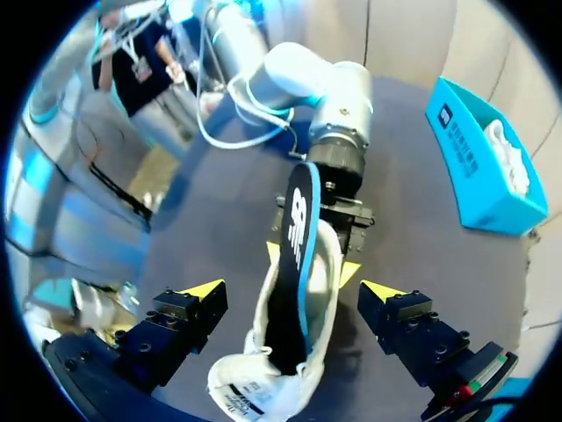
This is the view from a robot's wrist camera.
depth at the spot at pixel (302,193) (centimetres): 14.3
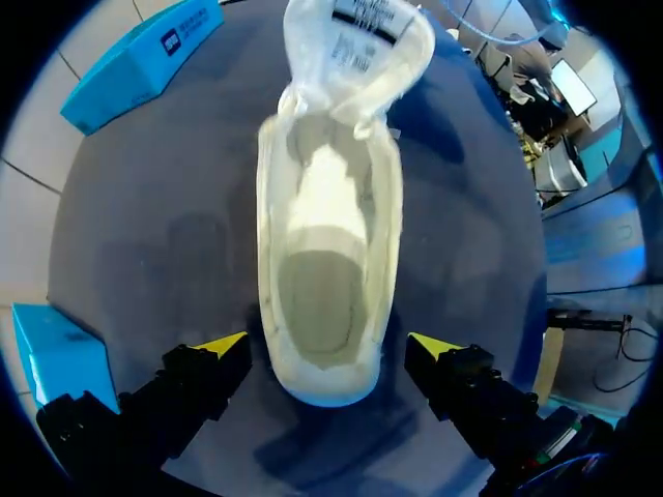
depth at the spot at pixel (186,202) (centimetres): 19.6
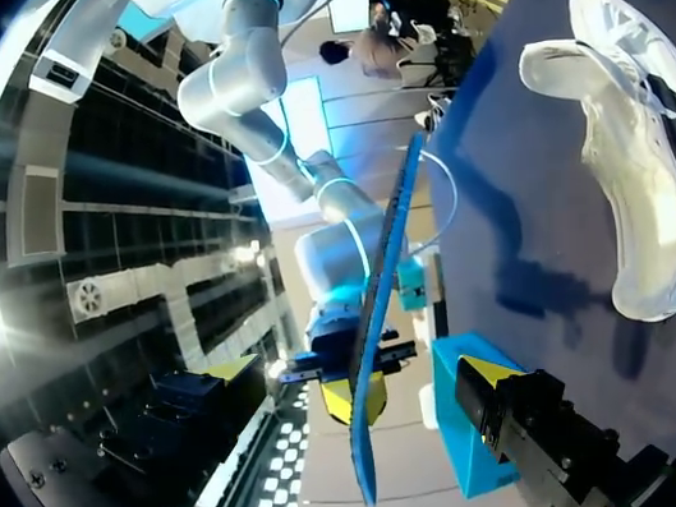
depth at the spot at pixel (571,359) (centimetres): 26.2
